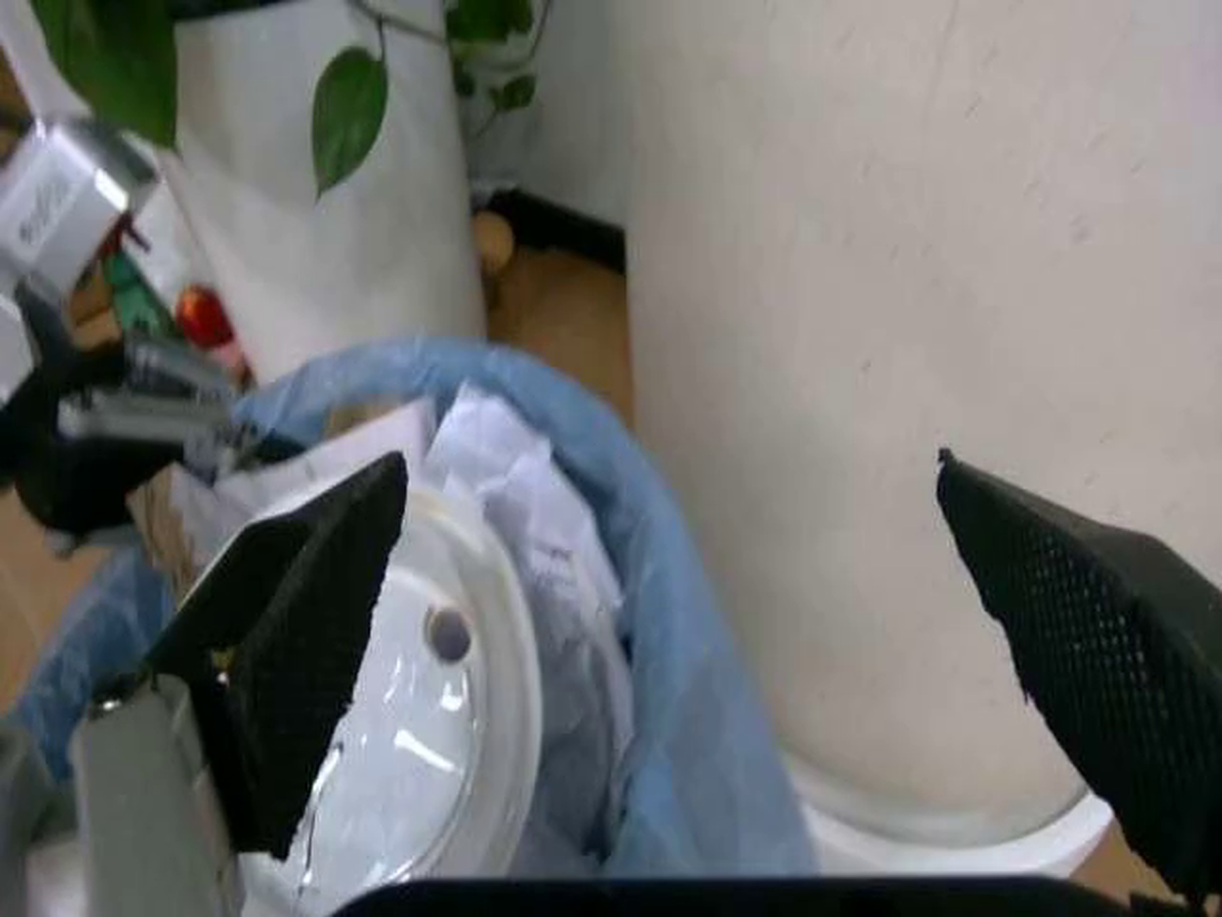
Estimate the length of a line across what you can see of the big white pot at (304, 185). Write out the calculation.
True size: about 32.7 cm
Opposite edges: (181, 210), (462, 154)
Size in pixels = sqrt((462 - 181)^2 + (210 - 154)^2) = 287 px
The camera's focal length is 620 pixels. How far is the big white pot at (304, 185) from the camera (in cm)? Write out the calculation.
Distance = focal length * true size / size in pixels = 620 * 32.7 / 287 = 70.6 cm
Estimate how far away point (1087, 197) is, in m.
0.18
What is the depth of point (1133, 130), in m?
0.17
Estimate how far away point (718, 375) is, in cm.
30.3
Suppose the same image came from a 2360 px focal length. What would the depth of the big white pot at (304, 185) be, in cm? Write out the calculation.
Distance = focal length * true size / size in pixels = 2360 * 32.7 / 287 = 268.9 cm
